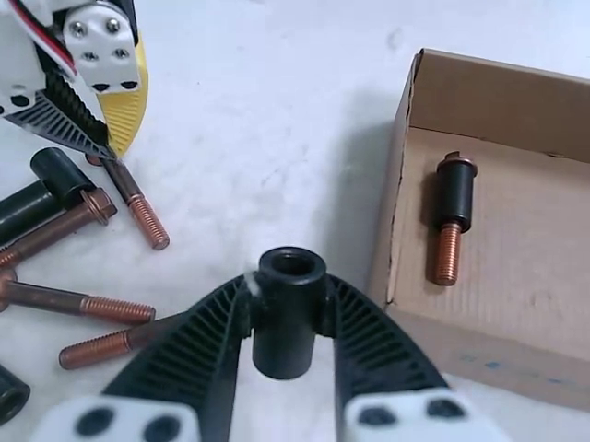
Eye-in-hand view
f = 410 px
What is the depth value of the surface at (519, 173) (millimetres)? 237
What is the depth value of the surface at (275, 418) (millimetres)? 166
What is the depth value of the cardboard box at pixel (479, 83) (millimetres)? 215
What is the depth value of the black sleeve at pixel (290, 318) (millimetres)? 120
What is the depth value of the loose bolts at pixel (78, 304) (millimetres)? 178
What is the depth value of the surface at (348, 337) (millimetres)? 100
